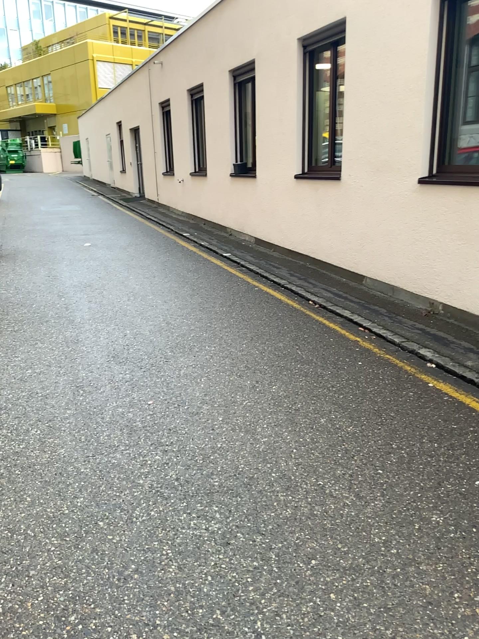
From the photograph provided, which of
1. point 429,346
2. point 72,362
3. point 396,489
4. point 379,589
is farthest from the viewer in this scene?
point 429,346

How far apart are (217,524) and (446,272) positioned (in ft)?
11.6

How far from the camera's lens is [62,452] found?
9.25 ft

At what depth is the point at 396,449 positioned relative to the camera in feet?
9.48

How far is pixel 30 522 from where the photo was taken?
2.28 metres

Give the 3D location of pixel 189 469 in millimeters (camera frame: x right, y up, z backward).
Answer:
(-247, -793, -2686)

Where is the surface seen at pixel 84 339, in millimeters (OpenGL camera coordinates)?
(-1294, -227, -4469)

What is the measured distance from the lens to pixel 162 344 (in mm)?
4406

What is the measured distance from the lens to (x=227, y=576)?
200cm

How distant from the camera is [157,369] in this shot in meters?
3.91

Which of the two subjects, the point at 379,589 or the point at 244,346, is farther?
the point at 244,346

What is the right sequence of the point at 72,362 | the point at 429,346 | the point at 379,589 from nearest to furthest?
the point at 379,589 → the point at 72,362 → the point at 429,346

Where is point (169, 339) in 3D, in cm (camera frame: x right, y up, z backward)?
(-59, -23, -452)

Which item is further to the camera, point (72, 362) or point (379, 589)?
point (72, 362)

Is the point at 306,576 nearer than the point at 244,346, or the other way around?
the point at 306,576

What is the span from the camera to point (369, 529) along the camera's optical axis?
7.42ft

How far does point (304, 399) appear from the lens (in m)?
3.48

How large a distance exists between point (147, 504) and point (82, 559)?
1.31 ft

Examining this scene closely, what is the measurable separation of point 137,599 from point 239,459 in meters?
0.99

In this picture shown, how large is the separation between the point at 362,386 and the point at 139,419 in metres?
1.54

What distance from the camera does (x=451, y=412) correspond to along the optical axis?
3.33 metres

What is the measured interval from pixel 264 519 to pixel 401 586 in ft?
2.02

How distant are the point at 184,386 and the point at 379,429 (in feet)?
4.31
